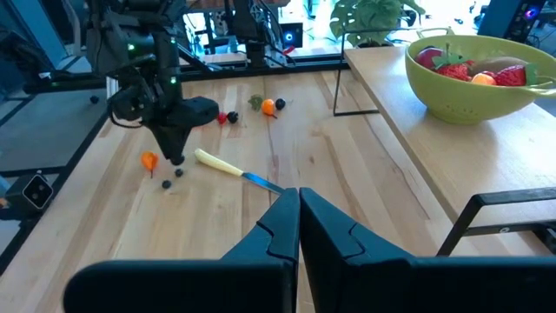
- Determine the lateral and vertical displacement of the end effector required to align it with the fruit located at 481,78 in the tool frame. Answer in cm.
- 19 centimetres to the right and 3 centimetres up
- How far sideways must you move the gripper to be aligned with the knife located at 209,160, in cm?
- 13 centimetres to the left
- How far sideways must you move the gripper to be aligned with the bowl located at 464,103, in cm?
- 18 centimetres to the right
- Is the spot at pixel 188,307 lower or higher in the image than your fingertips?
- Lower
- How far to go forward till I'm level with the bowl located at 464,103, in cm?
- About 19 centimetres
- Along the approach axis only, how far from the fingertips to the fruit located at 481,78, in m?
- About 0.19 metres
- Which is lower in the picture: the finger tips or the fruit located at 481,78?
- The finger tips
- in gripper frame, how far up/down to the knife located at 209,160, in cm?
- 13 centimetres down
